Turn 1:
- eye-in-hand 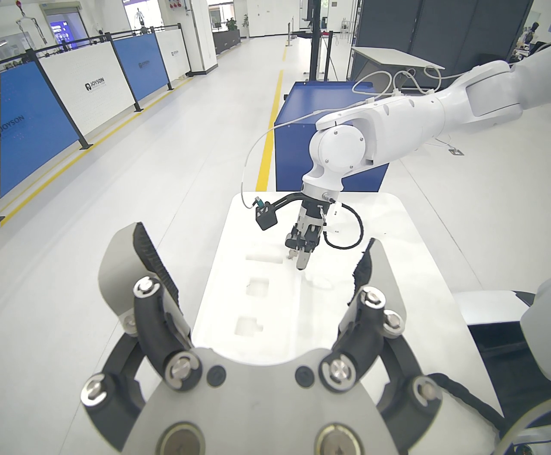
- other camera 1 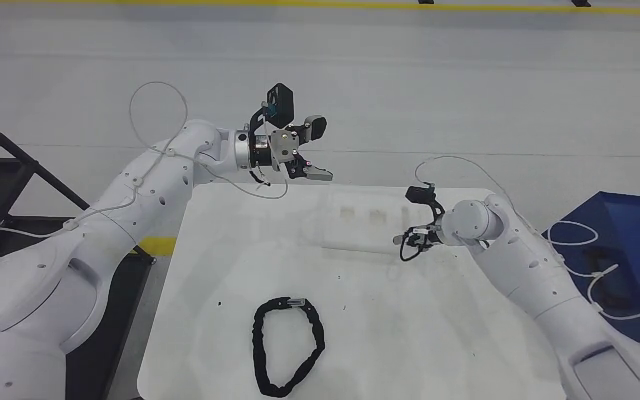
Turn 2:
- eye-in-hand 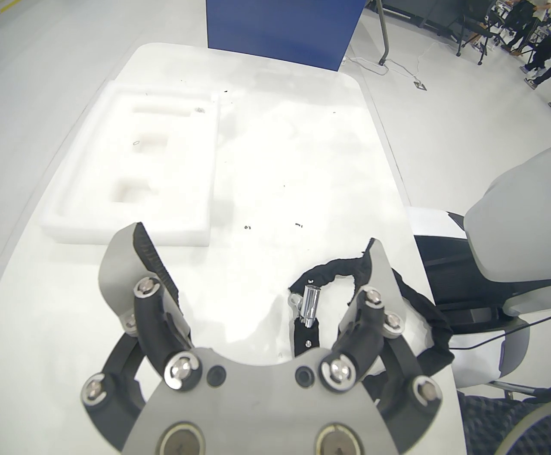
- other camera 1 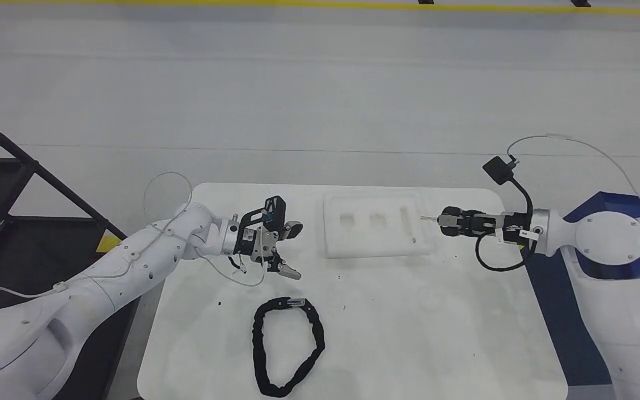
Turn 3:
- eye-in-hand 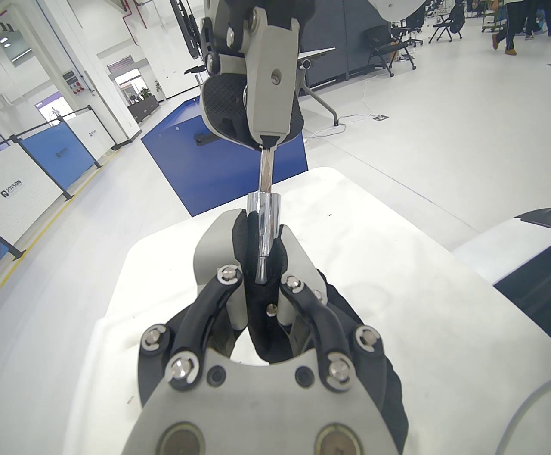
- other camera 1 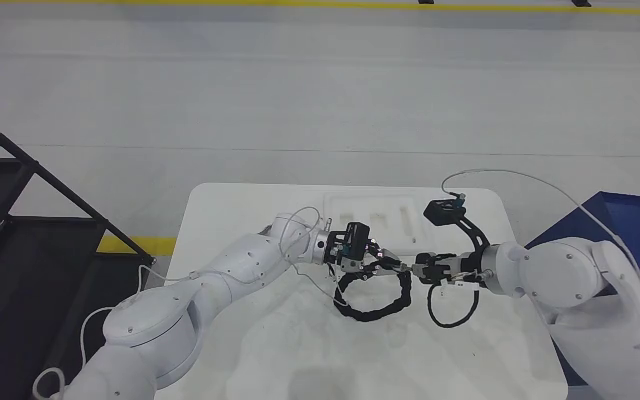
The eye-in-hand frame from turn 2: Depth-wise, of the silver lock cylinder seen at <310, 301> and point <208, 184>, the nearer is the silver lock cylinder seen at <310, 301>.
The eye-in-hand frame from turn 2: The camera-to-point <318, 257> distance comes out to 0.30 meters.
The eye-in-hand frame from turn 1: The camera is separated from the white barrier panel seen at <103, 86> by 2.95 meters.
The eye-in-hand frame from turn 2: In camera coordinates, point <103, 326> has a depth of 0.22 meters.
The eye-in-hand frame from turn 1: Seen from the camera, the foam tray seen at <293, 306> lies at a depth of 0.44 meters.
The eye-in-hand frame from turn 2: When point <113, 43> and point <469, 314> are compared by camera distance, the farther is point <113, 43>.
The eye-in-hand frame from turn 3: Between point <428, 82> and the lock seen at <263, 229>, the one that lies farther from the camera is point <428, 82>.
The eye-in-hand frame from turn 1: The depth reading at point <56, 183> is 2.13 meters.
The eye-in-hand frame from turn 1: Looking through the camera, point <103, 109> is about 3.00 meters away.
